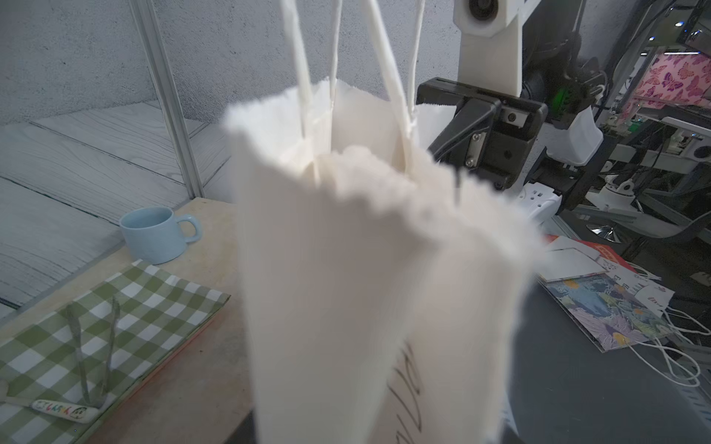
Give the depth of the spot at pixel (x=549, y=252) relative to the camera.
About 68.3 cm
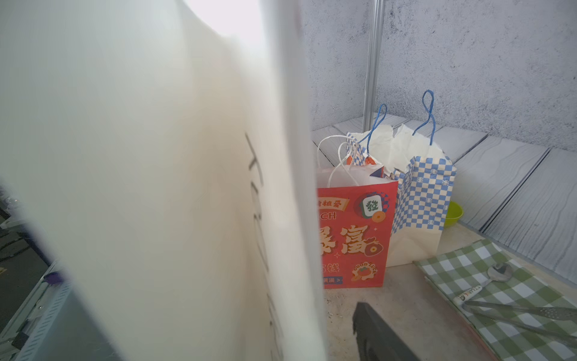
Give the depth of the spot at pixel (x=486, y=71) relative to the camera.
About 50.8 cm
